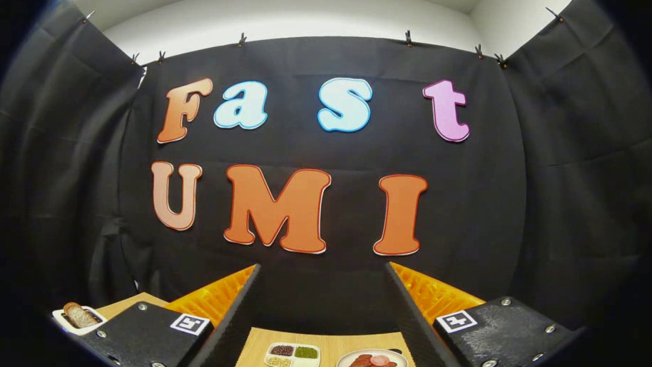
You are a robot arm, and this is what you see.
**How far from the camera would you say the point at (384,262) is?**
71.7cm

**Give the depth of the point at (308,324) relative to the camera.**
70.5cm

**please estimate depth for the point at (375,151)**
77.1cm

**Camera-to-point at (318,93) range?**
83.3cm

